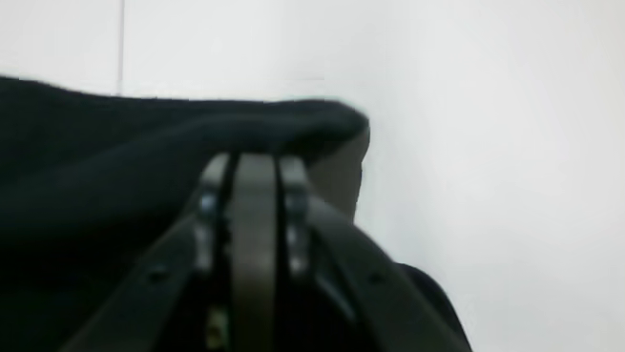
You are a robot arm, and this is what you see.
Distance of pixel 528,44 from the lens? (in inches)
Around 8.0in.

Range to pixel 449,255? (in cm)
Around 18.4cm.

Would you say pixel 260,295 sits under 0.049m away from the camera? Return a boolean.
False

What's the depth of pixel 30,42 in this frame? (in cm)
Around 22.7cm.

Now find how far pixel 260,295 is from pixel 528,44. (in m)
Around 0.155m.

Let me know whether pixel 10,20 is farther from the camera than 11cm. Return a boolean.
True

